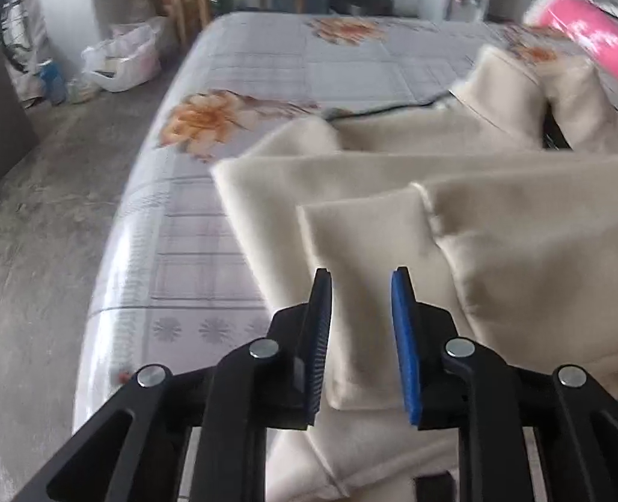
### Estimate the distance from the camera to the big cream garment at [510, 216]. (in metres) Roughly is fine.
0.20

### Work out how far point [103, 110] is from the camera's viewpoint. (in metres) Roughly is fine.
1.11

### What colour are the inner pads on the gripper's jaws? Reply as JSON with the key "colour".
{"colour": "blue"}

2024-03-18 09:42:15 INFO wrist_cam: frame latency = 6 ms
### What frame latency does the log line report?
The log line reports a frame latency of 6 ms.

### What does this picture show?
A black two-jawed gripper is held over a piece of clothing lying on a surface with a flower-patterned cover, with a bare floor and a few items in the background.

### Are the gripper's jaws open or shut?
The gripper's jaws are open.

